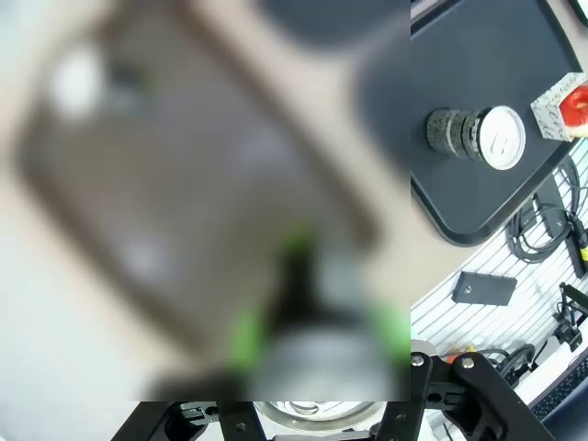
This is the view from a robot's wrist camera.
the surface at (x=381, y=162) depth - 350 millimetres
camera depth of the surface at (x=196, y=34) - 296 millimetres
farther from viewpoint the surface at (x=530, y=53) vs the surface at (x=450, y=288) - the surface at (x=450, y=288)
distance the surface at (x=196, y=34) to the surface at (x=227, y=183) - 164 millimetres
